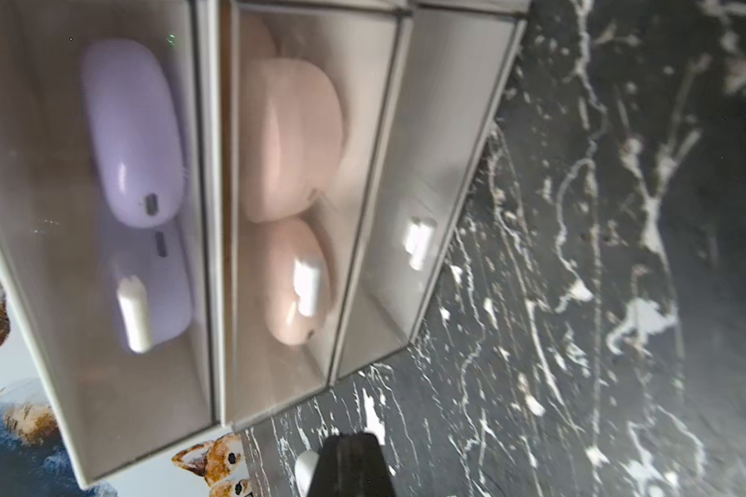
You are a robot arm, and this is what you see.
**Lateral offset, tool tip to the small white handle at (308, 275)?**
left 0.014 metres

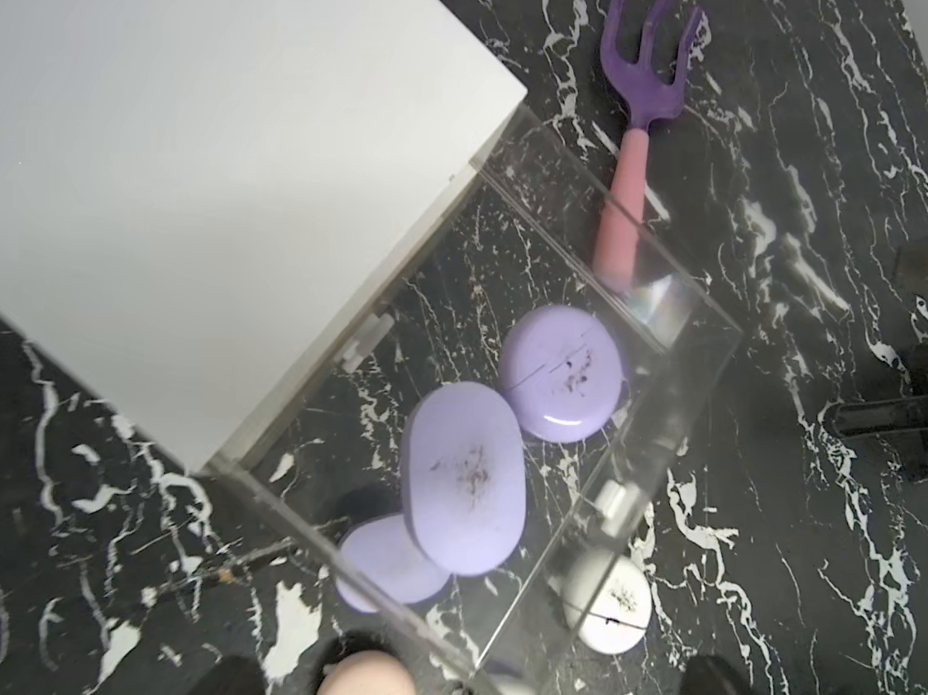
**Lateral offset, tool tip to the lilac case at (464, 478)?**
left 0.005 metres

